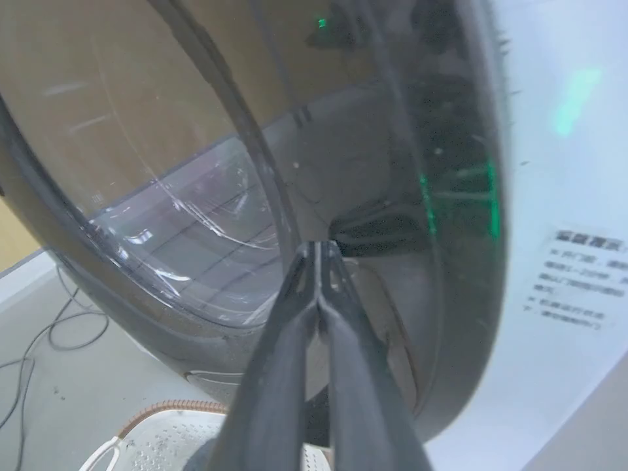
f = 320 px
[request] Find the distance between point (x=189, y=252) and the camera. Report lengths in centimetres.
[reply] about 34.5 cm
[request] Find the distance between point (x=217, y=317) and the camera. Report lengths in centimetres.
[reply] about 30.3 cm
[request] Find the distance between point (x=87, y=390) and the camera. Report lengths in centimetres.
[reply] about 63.4 cm
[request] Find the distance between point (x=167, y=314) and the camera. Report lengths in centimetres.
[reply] about 32.8 cm
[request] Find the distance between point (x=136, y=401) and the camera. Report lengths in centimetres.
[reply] about 60.4 cm
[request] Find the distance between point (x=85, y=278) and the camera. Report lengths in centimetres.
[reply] about 35.0 cm
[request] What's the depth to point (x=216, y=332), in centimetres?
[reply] about 29.7 cm
